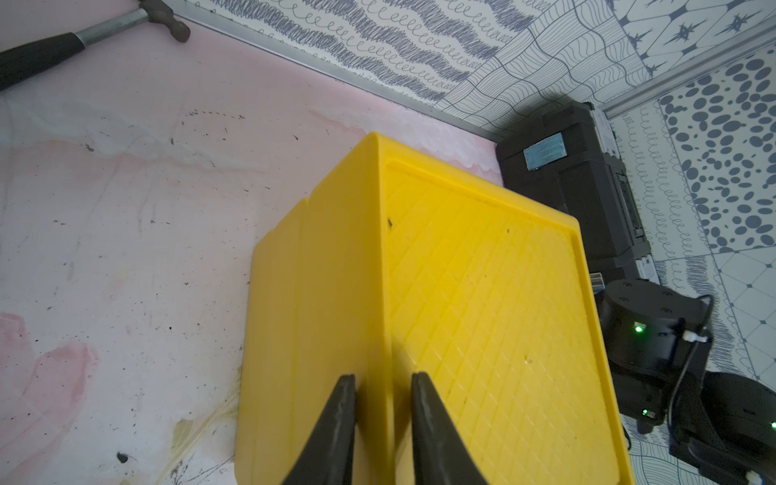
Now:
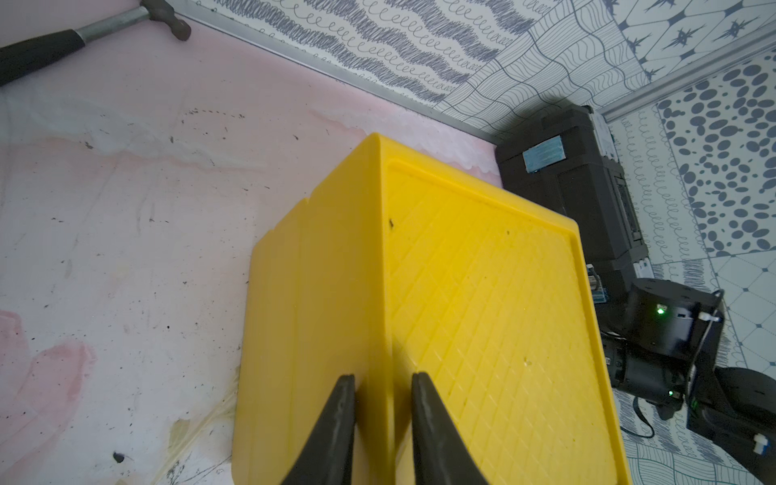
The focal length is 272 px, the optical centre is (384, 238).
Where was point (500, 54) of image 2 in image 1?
[500, 51]
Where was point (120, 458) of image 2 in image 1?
[124, 459]
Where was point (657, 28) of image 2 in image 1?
[658, 23]
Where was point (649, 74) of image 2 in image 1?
[650, 70]
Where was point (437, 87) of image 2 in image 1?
[437, 85]
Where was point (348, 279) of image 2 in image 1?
[347, 279]
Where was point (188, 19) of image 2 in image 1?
[187, 21]
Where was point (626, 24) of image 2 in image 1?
[626, 20]
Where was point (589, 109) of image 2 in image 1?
[590, 106]
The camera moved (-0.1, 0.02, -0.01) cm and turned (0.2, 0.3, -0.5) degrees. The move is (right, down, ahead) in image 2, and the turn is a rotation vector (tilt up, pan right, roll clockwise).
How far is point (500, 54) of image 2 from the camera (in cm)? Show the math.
In image 1: (500, 51)
Lens distortion: small, but non-square pixels can throw off triangulation
Depth by eye ≈ 42.4 cm
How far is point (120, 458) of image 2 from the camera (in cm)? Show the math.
In image 1: (124, 459)
Lens distortion: small, but non-square pixels can throw off triangulation
Depth by eye ≈ 19.6 cm
